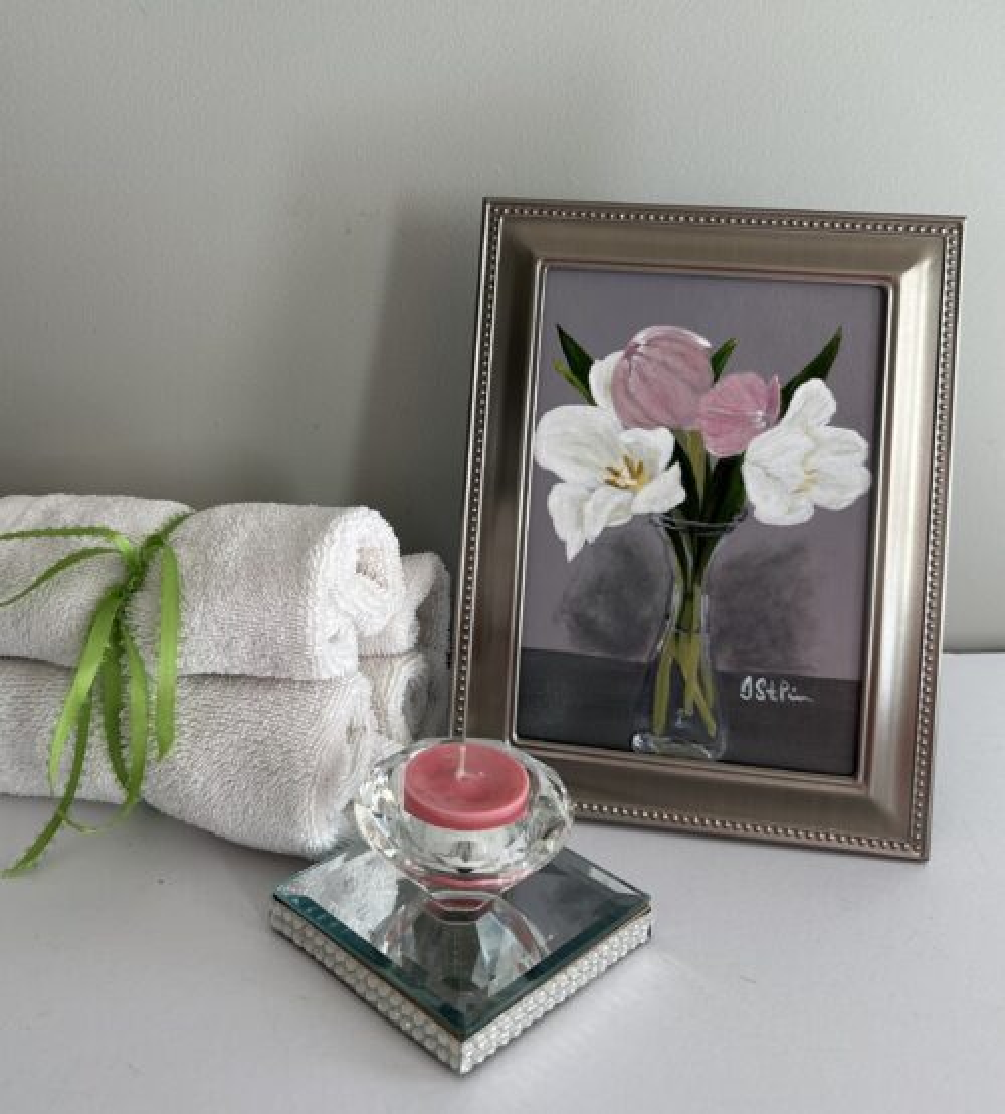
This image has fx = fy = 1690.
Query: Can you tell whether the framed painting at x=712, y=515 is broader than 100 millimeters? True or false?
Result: True.
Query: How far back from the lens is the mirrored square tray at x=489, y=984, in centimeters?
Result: ~52.9 centimeters.
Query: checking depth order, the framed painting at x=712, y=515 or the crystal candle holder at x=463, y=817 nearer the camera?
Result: The crystal candle holder.
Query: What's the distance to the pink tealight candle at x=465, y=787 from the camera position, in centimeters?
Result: ~55.5 centimeters.
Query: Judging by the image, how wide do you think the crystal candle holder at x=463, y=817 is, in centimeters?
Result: ~7.2 centimeters.
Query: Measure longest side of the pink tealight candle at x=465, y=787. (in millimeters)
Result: ~41 millimeters.
